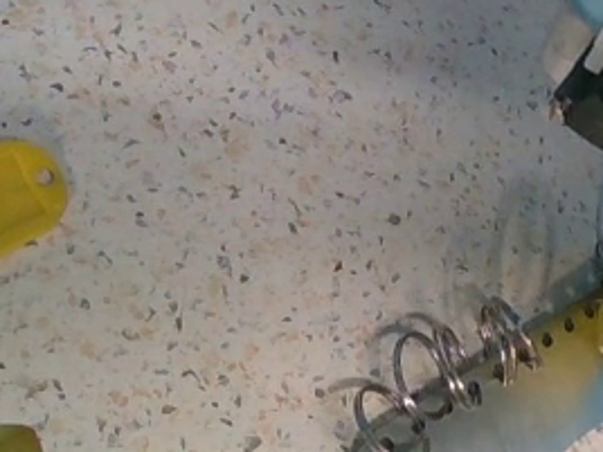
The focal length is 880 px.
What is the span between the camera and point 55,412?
18.7 cm

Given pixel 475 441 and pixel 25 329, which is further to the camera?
pixel 475 441

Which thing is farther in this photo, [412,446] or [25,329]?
[412,446]

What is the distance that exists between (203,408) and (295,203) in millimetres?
55

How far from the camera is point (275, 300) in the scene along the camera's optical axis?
0.706ft

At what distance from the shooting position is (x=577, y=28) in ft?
0.506

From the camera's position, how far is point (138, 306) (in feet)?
0.656

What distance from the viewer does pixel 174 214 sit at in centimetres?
21.0

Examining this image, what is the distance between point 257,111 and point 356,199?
0.035m

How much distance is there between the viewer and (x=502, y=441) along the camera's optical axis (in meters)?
0.232

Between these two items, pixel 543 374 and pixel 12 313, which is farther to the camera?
pixel 543 374

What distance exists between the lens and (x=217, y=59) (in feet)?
0.740

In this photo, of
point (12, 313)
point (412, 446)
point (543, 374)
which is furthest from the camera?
point (543, 374)

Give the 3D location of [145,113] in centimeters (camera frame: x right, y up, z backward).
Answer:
(-3.6, 2.7, -21.3)

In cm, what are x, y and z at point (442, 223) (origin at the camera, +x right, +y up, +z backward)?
(4.0, 0.1, -24.4)

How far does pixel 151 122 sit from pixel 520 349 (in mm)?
117

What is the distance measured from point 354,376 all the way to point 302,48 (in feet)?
0.290

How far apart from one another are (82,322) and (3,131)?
45 millimetres

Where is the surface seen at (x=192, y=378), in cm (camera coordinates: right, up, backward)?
(-2.3, -3.3, -20.1)

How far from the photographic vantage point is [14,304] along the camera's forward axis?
0.189 meters

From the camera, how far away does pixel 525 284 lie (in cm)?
25.2

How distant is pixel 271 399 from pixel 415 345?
0.140ft

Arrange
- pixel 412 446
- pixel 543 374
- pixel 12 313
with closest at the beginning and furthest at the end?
pixel 12 313
pixel 412 446
pixel 543 374
